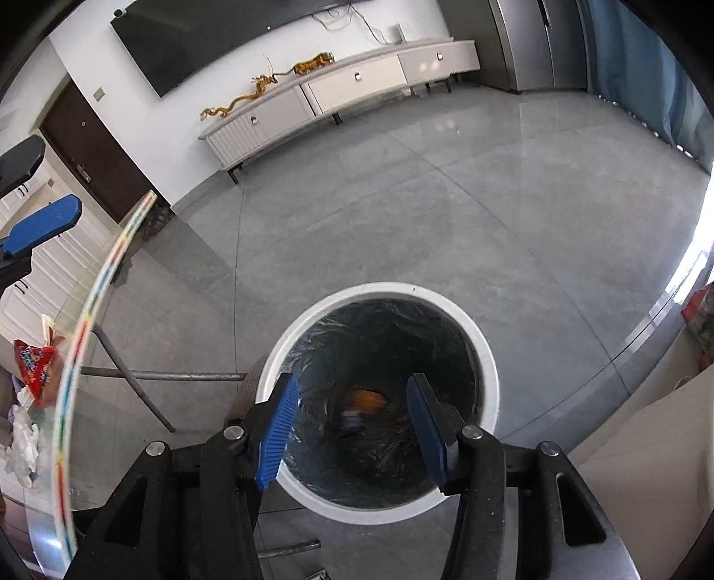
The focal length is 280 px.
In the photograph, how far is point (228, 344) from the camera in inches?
29.35

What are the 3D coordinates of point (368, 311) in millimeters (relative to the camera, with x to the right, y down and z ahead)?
(20, 1, 341)

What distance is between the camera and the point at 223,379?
0.55 m

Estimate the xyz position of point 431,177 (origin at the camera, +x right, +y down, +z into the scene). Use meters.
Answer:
(0.269, -0.457, 0.834)

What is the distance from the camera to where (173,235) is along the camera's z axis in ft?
4.86

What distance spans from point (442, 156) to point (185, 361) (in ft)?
3.86

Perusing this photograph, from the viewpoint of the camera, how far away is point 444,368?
33.9 centimetres

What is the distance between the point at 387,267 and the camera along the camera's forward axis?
0.69 metres

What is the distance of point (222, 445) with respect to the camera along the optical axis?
0.07 metres

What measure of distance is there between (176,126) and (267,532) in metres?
2.13

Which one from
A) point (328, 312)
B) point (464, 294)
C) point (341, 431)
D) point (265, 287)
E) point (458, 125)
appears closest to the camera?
point (328, 312)

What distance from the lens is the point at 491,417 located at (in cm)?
20.2

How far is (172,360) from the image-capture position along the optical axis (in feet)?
2.68

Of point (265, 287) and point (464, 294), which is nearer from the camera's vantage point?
point (464, 294)

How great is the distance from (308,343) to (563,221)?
0.74m

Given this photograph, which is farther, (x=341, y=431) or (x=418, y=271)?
(x=418, y=271)

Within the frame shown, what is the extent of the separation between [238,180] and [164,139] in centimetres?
69.4

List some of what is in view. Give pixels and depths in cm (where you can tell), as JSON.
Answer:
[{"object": "round white-rimmed trash bin", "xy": [484, 357], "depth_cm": 23.2}, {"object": "red snack bag", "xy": [36, 362]}]
